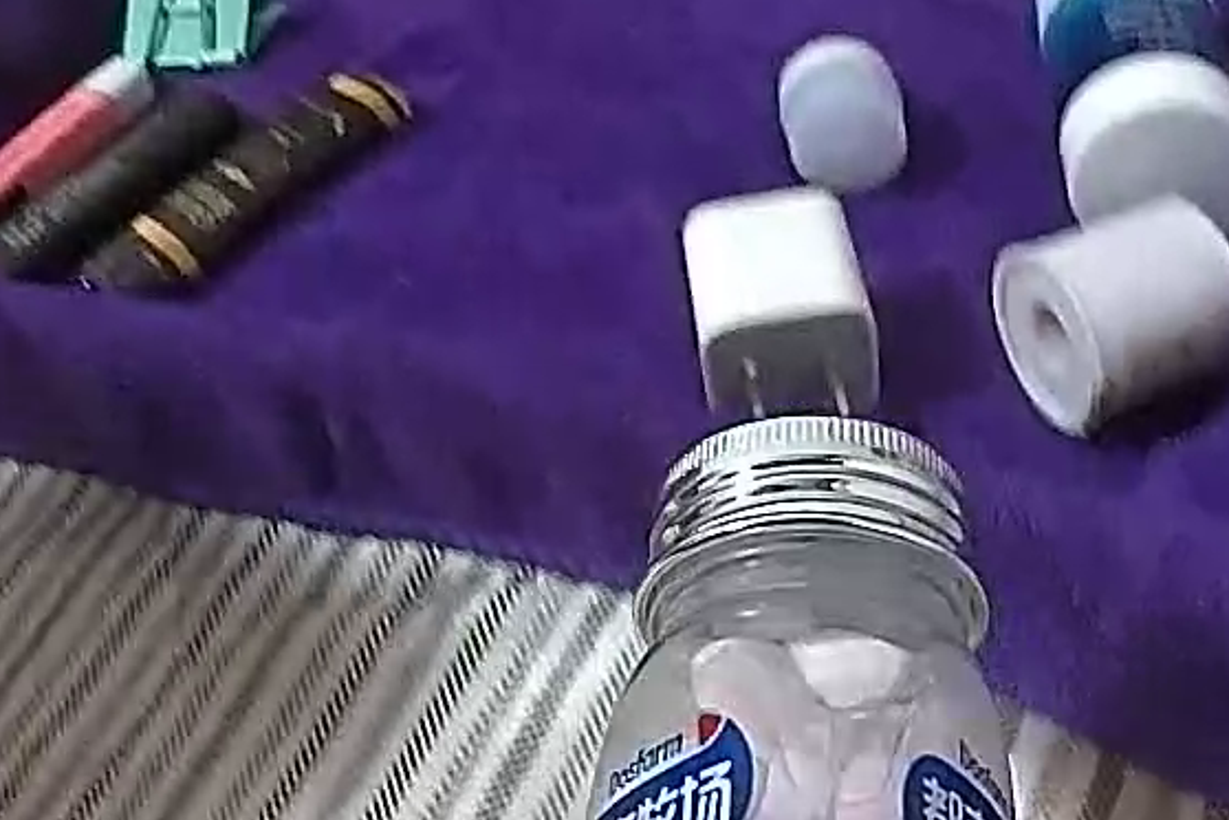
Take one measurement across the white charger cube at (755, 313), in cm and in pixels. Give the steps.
Physical size: about 2.6 cm
Endpoints: (696, 323), (866, 295)
Size in pixels = sqrt((866 - 696)^2 + (323 - 295)^2) = 172 px
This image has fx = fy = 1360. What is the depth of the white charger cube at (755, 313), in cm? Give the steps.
Depth = focal length * physical size / size in pixels = 1360 * 2.6 / 172 = 20.6 cm
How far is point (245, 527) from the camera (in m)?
0.222
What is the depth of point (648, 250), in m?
0.251
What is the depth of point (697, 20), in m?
0.300
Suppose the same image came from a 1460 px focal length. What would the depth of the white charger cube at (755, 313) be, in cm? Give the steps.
Depth = focal length * physical size / size in pixels = 1460 * 2.6 / 172 = 22.1 cm
